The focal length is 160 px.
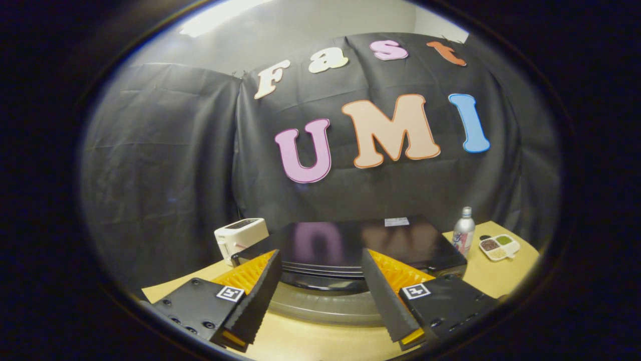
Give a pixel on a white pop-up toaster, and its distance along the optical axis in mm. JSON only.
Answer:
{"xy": [240, 235], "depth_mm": 490}

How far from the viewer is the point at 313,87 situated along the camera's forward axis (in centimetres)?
69.0

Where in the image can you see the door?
[325, 307]

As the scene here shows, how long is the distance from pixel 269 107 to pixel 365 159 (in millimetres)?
640

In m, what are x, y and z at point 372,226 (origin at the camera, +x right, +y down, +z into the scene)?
(0.097, 0.092, 0.315)

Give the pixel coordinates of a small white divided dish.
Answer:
(499, 246)

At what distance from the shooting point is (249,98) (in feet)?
2.791

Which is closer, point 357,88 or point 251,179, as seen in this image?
point 357,88

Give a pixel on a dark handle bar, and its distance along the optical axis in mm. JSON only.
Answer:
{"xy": [321, 285], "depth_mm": 155}

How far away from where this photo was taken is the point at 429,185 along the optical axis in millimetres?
585

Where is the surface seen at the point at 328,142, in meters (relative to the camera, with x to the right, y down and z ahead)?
(0.014, -0.226, 0.707)

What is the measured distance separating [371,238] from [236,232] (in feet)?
1.468

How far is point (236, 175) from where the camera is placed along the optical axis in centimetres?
86.2

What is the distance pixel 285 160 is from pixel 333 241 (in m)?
0.635

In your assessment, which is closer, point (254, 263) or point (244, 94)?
point (254, 263)

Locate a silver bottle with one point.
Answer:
[463, 233]

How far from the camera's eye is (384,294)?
7.4cm

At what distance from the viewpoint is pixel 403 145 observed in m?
0.595

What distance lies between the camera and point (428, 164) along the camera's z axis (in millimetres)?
572

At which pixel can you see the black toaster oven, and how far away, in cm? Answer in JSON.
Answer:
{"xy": [350, 238], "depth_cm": 27.3}

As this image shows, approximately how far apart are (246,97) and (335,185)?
2.949 ft

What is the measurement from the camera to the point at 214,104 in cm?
72.2
